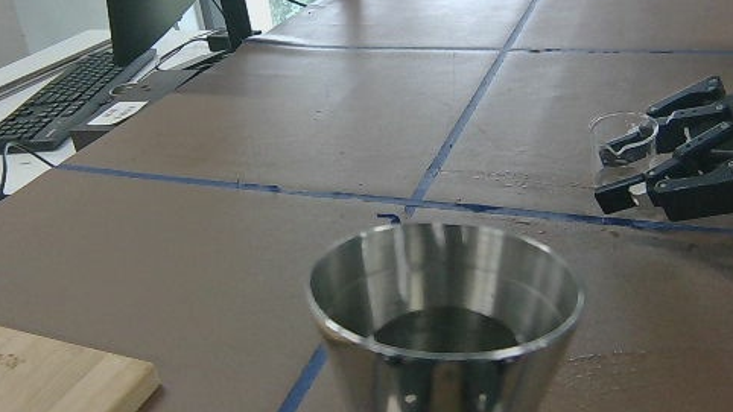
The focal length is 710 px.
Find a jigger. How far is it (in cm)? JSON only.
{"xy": [447, 321], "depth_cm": 20.5}
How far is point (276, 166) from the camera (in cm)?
69.5
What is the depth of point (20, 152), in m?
1.04
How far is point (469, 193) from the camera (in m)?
0.61
